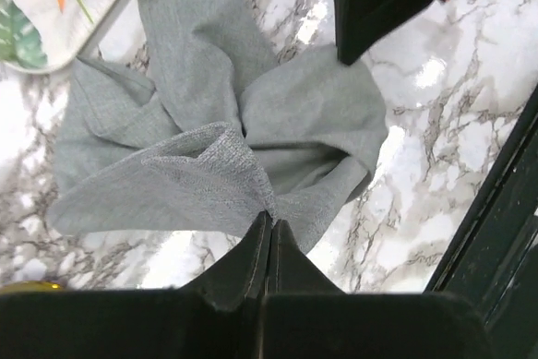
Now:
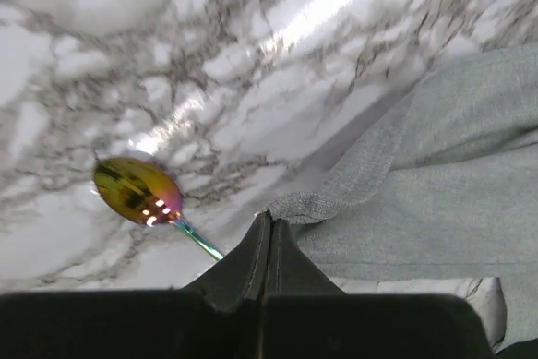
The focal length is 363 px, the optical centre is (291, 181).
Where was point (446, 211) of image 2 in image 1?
hidden
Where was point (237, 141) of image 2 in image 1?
[102, 239]
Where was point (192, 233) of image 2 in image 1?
hidden
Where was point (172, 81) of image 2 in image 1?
[40, 216]
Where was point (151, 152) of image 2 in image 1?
[43, 270]
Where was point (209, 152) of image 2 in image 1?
[84, 255]
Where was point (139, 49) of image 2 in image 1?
[11, 203]
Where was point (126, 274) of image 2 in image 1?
out of view
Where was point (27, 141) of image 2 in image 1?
out of view
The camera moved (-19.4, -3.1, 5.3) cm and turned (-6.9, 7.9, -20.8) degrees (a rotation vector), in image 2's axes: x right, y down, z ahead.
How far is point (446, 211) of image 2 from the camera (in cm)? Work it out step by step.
Same point in image 1: hidden, so can't triangulate
Estimated depth ≈ 29.0 cm
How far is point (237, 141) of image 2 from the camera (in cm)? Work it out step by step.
Same point in image 1: (102, 239)
Lens distortion: small
Corrected for the turn = (102, 239) rotated by (6.9, -7.9, 20.8) degrees = (33, 112)
Parallax in x = 33 − 237 = -204 px
Pixels from centre = 33 − 291 = -258 px
Depth = (focal length × move right − pixels from centre × move ahead) / parallax = (363 × (-19.4) − (-258) × 5.3) / (-204) = (-7042.2 − (-1367.4)) / (-204) = -5674.8 / (-204) = 27.8 cm
